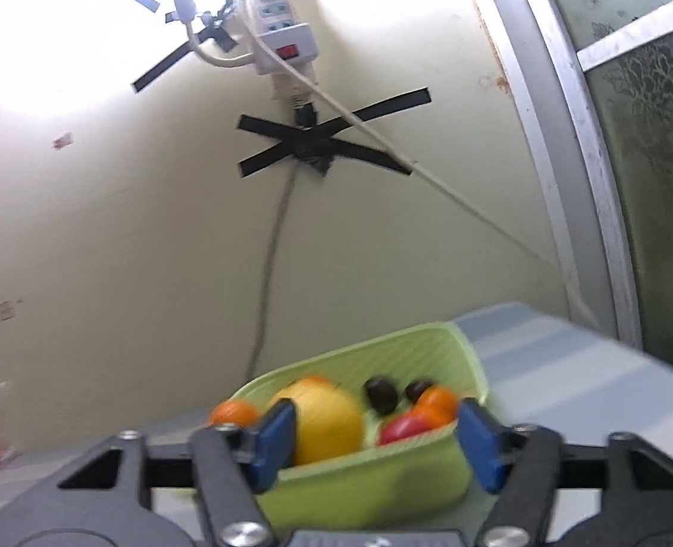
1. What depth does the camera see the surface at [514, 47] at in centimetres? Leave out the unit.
43.6
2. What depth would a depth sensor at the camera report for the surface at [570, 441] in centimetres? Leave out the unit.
20.2
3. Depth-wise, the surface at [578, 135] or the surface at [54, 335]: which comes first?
surface at [578, 135]
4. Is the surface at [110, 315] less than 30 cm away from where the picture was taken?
no
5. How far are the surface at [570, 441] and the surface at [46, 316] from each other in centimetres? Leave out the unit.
62.5
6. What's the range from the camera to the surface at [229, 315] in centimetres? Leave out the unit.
52.2
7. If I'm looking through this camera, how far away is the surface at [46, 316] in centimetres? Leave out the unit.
52.2
